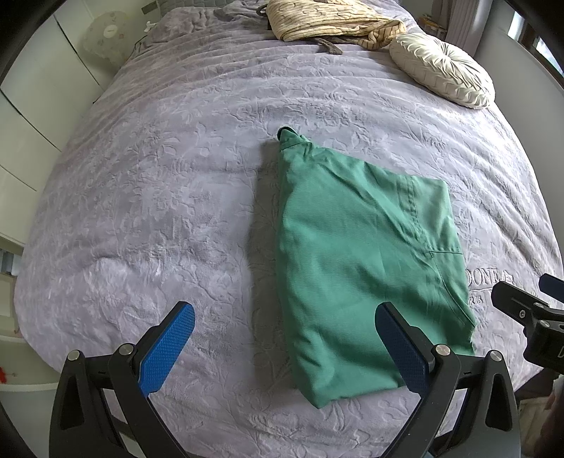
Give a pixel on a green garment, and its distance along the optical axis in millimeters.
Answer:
column 356, row 260, 250 mm
